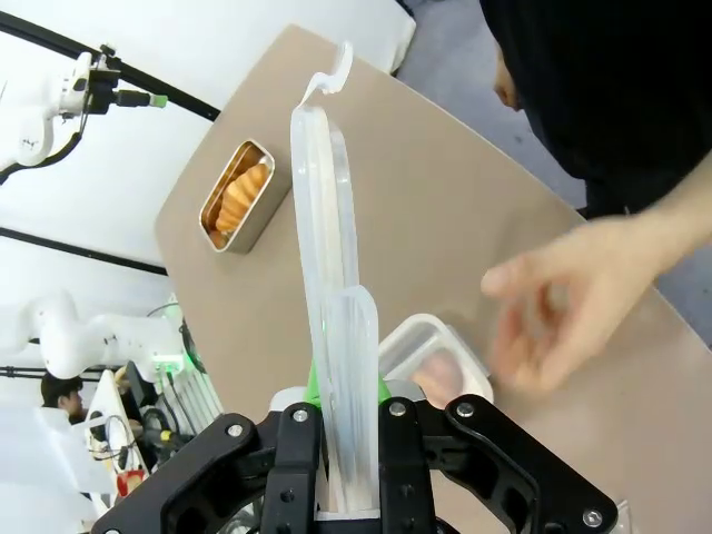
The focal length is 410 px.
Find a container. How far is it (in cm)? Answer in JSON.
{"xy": [250, 152], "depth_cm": 68.0}
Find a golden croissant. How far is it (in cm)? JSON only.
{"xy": [240, 194], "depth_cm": 66.5}
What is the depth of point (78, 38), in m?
0.854
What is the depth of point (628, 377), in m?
0.336
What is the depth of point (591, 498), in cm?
6.9
